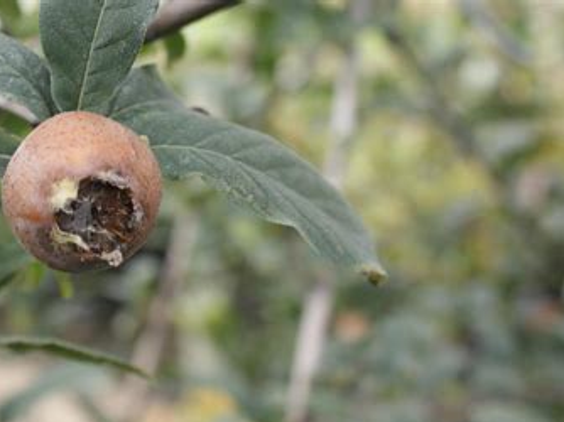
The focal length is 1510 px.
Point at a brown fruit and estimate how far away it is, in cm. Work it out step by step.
Pixel: (81, 193)
Endpoints: (41, 260), (122, 125)
Span in pixels = √((122 - 41)² + (260 - 125)²) = 157 px
Actual span ≈ 3.8 cm
Depth = focal length × actual span / span in pixels = 1510 × 3.8 / 157 = 36.5 cm
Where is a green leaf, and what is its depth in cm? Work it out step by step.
Pixel: (247, 173)
Endpoints: (122, 91), (382, 270)
Span in pixels = √((382 - 122)² + (270 - 91)²) = 316 px
Actual span ≈ 8.4 cm
Depth = focal length × actual span / span in pixels = 1510 × 8.4 / 316 = 40.1 cm
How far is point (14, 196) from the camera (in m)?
0.364
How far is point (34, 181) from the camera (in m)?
0.360
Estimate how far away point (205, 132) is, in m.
0.401
